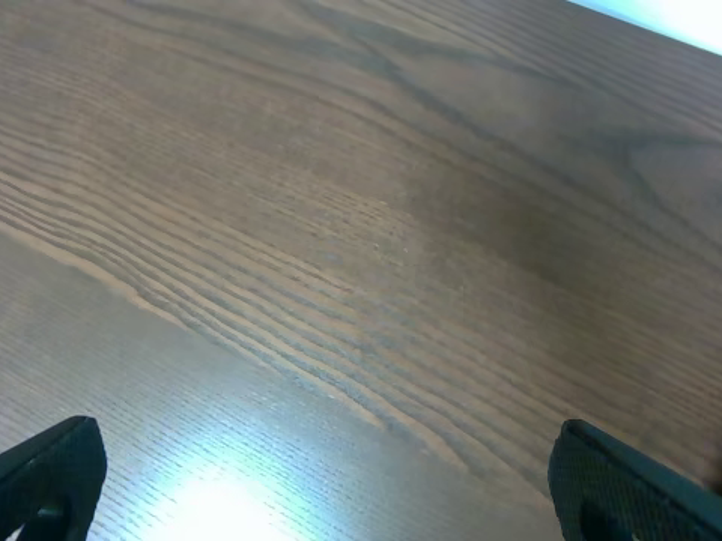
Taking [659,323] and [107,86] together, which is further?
[107,86]

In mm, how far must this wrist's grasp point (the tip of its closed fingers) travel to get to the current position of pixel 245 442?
262

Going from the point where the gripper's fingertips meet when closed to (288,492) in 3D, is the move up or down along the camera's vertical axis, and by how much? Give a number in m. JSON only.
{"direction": "down", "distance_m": 0.116}

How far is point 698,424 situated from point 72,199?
1.557 ft

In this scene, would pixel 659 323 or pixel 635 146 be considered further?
pixel 635 146

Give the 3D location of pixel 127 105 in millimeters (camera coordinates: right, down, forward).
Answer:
(-188, -132, 377)

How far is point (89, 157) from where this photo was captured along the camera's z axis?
0.369 m

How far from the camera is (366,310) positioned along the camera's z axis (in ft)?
1.146

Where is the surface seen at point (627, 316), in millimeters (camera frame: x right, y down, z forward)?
(183, 32, 350)

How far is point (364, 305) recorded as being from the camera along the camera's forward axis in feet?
1.148

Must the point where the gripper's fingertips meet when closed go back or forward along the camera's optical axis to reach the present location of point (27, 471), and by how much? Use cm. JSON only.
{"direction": "back", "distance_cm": 2.6}

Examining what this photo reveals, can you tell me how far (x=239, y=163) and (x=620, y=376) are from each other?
1.017ft

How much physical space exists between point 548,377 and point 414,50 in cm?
26.4

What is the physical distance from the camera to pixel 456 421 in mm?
336

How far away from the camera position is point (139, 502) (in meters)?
0.324

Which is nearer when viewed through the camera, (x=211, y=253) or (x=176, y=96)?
(x=211, y=253)

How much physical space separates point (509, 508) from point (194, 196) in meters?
0.311

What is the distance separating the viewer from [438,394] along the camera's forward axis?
1.114 ft

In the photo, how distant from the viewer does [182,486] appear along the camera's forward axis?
32.7cm

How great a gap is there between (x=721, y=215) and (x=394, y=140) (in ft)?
0.777

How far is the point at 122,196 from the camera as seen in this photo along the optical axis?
36.3 cm

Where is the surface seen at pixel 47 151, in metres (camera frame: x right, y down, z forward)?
(-0.251, -0.096, 0.370)

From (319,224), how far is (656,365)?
0.823 ft

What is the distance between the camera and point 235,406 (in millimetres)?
336

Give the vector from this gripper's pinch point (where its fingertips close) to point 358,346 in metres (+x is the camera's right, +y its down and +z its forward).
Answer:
(0.006, 0.019, 0.250)
